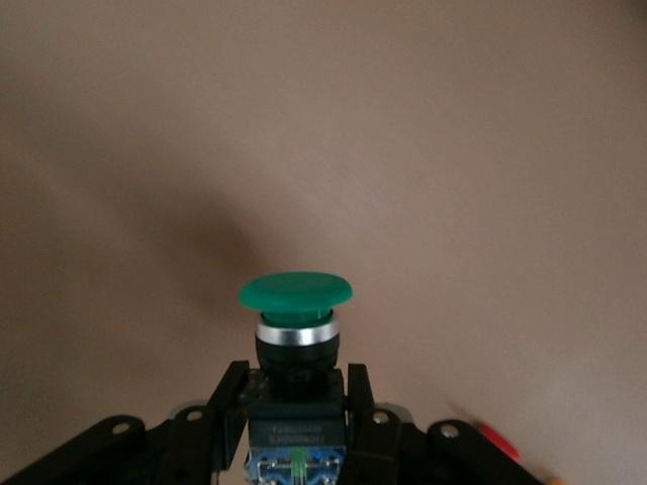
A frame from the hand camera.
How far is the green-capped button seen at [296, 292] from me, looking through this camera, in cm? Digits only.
13.8

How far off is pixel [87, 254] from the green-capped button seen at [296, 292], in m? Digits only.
0.235

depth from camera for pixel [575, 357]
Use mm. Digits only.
362

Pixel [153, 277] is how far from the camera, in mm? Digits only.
306

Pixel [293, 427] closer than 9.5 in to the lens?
yes

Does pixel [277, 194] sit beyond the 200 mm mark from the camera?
yes

